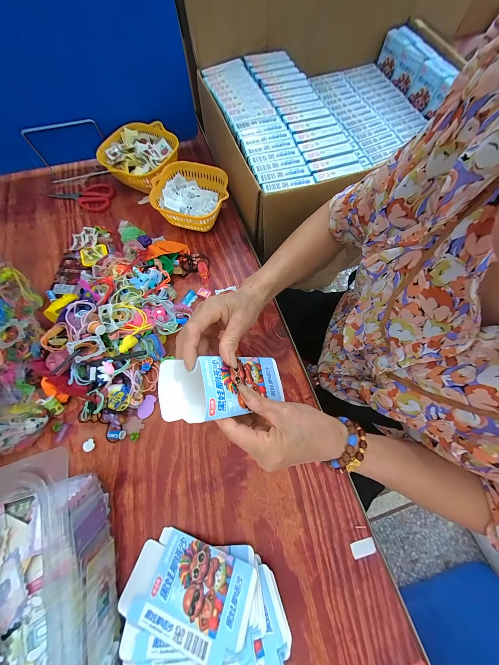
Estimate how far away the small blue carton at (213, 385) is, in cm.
24.9
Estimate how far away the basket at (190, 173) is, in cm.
44.6
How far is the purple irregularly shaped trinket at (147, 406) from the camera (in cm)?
34.3
